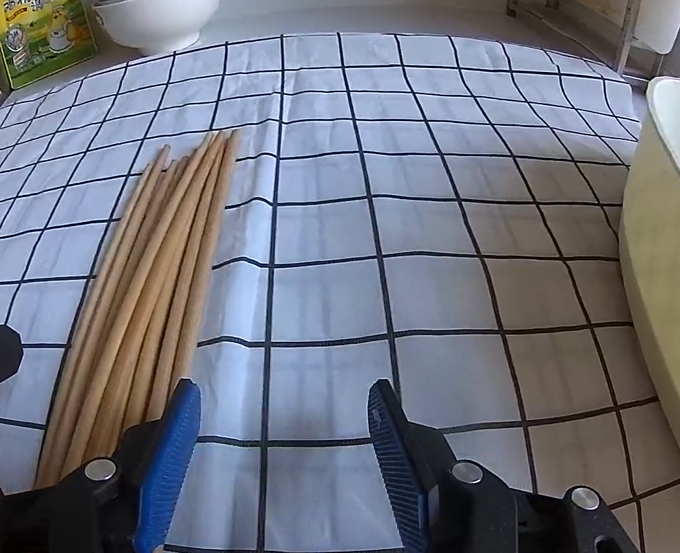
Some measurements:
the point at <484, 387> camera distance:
6in
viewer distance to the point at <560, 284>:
7in
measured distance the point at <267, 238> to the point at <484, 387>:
4in
